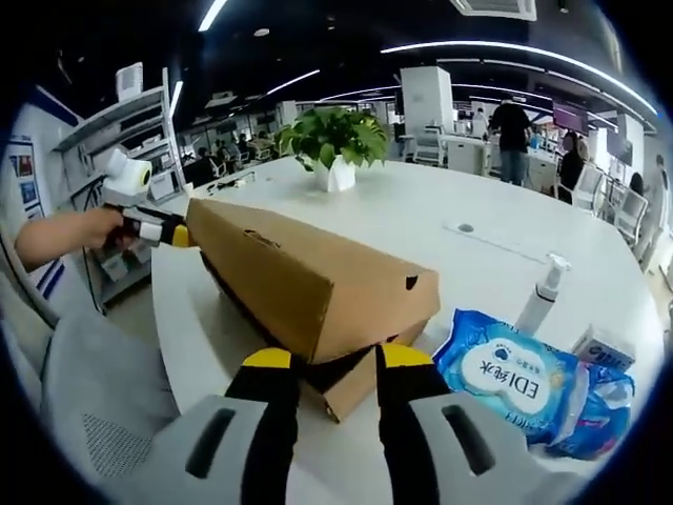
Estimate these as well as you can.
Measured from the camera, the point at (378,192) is 27.3 inches away.
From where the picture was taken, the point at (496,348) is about 6.5 inches away.
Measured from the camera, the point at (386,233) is 18.0 inches away.
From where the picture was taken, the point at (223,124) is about 201.4 inches away.
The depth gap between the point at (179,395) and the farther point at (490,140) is 74.8 inches.
